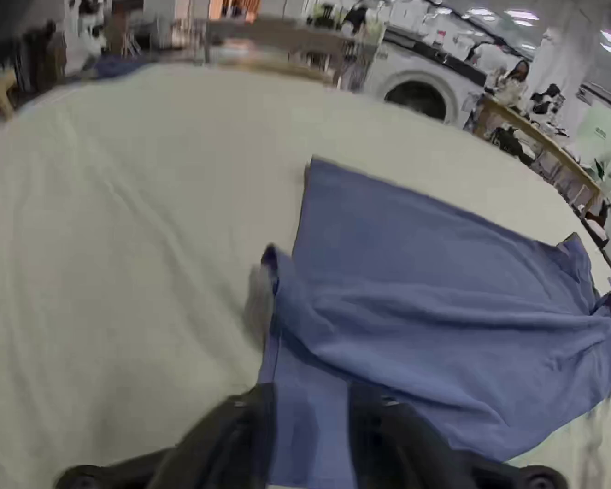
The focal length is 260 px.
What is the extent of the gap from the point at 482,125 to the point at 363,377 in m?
1.616

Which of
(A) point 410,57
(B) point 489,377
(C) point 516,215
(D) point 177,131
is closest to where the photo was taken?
(B) point 489,377

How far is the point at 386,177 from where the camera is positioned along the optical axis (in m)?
0.353

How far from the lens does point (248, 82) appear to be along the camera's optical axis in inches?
22.63

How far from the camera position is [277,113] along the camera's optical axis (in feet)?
1.425

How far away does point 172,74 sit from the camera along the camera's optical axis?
55.9 centimetres

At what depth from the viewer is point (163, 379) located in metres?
0.127

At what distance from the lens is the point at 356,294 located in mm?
190

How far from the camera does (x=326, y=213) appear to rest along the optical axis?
0.834ft

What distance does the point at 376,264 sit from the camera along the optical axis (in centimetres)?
22.4

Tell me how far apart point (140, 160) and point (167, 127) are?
9.5 cm

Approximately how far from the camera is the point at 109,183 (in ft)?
0.736

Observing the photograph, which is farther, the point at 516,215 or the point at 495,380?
the point at 516,215

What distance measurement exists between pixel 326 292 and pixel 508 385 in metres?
0.163

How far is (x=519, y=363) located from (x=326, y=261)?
0.192 m

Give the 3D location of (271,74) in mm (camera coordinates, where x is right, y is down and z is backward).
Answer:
(-105, -523, -701)

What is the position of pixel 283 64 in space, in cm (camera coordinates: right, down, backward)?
(-14.3, -118.5, -147.1)

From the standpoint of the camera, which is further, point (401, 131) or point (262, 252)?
point (401, 131)

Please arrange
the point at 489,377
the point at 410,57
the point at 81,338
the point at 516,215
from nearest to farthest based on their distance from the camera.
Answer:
the point at 81,338
the point at 489,377
the point at 516,215
the point at 410,57

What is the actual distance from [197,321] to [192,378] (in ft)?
0.125

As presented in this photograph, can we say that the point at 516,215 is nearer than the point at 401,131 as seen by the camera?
Yes

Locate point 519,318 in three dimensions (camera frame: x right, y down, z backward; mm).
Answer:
(223, 71, -206)

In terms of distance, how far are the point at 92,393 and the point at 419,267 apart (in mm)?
277
